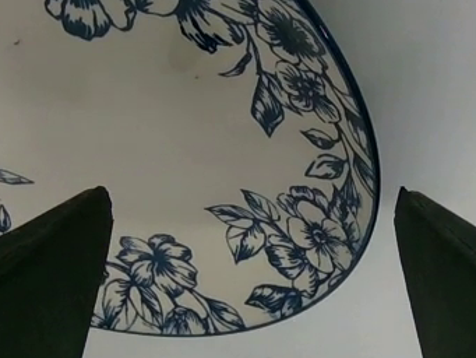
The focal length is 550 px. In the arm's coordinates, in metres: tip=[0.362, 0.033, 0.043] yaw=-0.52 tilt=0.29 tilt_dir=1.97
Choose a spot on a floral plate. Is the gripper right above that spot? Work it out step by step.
Floral plate: at (55, 23)
Going straight down, the gripper lands at: (271, 142)
Error right in the image ≈ -0.062 m
Error up in the image ≈ 0.035 m
Image right, in the arm's axes = (cos(yaw), sin(yaw)) = (cos(-0.52), sin(-0.52)) = (0.868, -0.497)
Image up, in the arm's axes = (-sin(yaw), cos(yaw)) = (0.497, 0.868)
Move = error right × image right + error up × image up = -0.062 × (0.868, -0.497) + 0.035 × (0.497, 0.868) = (-0.036, 0.061) m
Target = tip + move = (0.362, 0.033) + (-0.036, 0.061) = (0.326, 0.094) m
Length of the move = √((-0.036)² + 0.061²) = 0.071 m
Lined up (within 0.02 m)? 0.071 ≥ 0.02, so no
